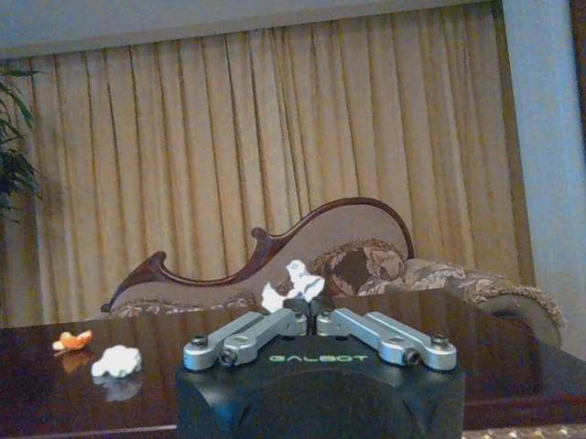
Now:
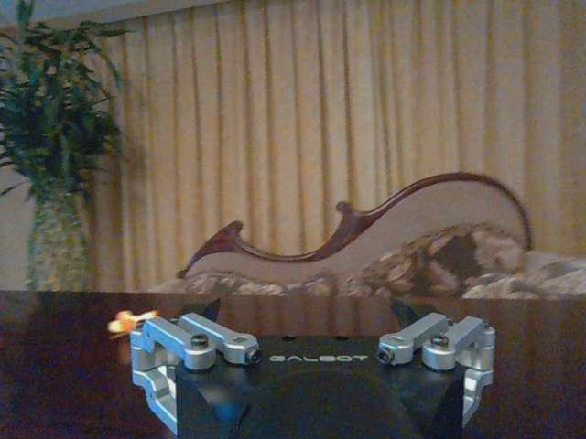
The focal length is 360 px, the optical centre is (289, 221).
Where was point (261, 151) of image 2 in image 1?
[181, 183]
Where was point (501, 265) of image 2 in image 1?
[385, 273]
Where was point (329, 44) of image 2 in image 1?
[239, 86]
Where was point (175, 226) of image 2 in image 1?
[96, 260]
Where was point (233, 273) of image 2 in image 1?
[159, 301]
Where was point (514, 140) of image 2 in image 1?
[398, 167]
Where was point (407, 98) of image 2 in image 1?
[310, 133]
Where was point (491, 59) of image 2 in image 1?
[375, 101]
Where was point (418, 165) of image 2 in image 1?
[323, 192]
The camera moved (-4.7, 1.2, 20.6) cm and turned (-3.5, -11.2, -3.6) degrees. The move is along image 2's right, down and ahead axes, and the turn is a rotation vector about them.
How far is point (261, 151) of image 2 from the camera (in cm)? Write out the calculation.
Match in image 1: (181, 183)
Lens distortion: small
Corrected for the turn = (181, 183) rotated by (3.5, 11.2, 3.6) degrees = (257, 158)
Disparity in y = 158 - 151 = 7 px, too small to triangulate
Estimated depth ≈ 233.0 cm
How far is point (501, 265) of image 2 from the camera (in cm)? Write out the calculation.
Match in image 1: (385, 273)
Lens distortion: small
Corrected for the turn = (385, 273) rotated by (3.5, 11.2, 3.6) degrees = (461, 262)
Disparity in x = 461 - 501 = -40 px
Pixels from centre = 461 - 289 = 172 px
Depth = (focal length * move right - pixels from centre * move ahead) / disparity = (360 * (-4.7) - 172 * 20.6) / (-40) = (-1692 - 3543.2) / (-40) = -5235.2 / (-40) = 130.9 cm
